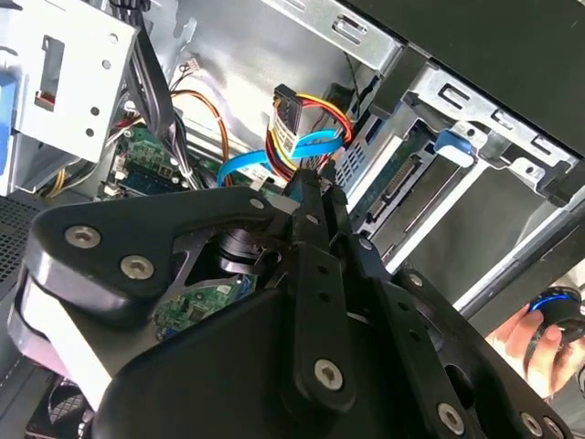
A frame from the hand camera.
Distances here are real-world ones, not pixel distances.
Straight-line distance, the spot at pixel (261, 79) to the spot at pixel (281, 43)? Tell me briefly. 31 mm
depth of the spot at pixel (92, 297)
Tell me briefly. Around 64 mm.
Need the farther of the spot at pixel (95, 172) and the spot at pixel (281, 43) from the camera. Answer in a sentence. It would be the spot at pixel (95, 172).
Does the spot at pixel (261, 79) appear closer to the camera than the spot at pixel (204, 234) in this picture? No.
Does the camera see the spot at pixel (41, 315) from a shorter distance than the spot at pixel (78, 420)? Yes.
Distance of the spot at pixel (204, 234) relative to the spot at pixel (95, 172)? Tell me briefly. Around 282 mm, point to point.
